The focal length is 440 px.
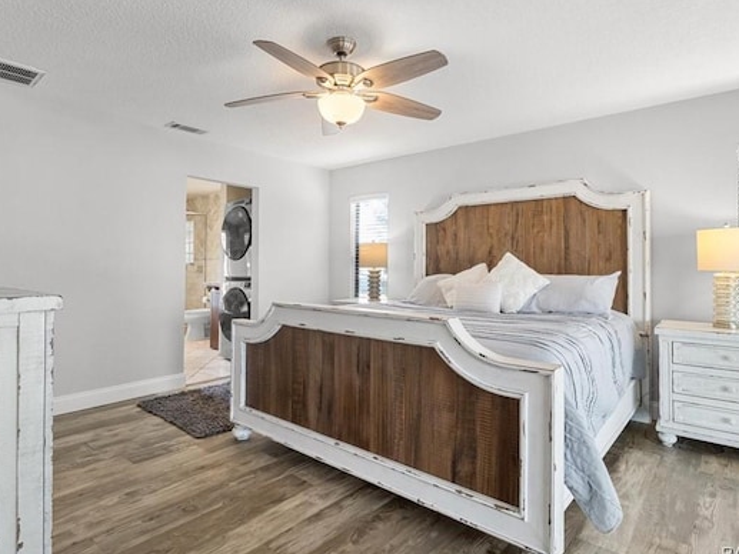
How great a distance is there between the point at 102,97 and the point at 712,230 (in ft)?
14.3

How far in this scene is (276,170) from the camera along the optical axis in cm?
507

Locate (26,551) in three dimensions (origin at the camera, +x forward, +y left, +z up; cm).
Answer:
(111, 84, -67)

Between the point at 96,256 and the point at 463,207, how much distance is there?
3.32 m

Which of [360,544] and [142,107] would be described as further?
[142,107]

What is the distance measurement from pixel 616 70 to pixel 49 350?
3255 mm

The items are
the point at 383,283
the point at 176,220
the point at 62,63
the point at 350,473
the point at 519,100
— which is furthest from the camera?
the point at 383,283

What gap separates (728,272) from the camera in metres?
2.89

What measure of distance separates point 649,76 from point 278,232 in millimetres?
3760

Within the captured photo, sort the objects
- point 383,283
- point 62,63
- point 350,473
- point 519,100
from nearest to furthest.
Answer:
point 350,473
point 62,63
point 519,100
point 383,283

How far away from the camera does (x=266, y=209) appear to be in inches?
196

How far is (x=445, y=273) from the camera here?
4526 mm

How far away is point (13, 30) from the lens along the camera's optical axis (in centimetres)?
232

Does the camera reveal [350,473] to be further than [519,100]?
No

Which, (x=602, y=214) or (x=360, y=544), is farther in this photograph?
(x=602, y=214)

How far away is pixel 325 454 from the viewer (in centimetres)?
243

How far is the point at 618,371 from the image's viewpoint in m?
2.66

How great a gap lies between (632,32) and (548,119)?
4.63ft

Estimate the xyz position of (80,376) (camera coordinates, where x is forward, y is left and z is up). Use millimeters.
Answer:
(3558, 2296, -788)

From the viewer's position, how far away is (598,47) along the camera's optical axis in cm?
249

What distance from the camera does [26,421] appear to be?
42.5 inches

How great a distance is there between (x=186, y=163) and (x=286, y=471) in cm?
304

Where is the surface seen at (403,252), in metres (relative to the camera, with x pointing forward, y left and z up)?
(5.01, -0.39, 0.29)
